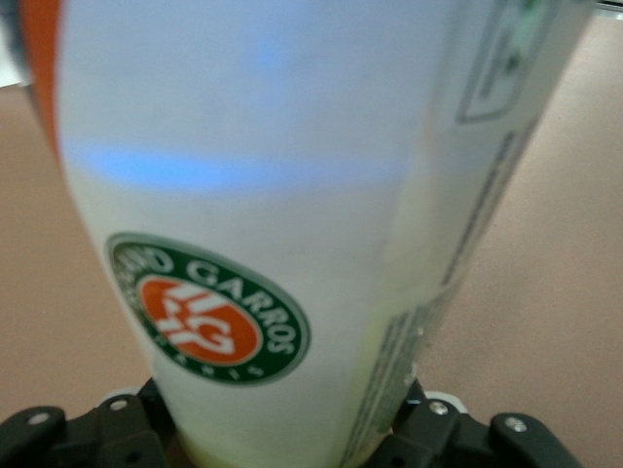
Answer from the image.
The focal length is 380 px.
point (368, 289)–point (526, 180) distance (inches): 11.5
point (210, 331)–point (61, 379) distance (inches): 5.2
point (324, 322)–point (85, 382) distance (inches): 5.6
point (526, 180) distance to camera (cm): 30.0
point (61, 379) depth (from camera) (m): 0.158
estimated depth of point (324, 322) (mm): 67
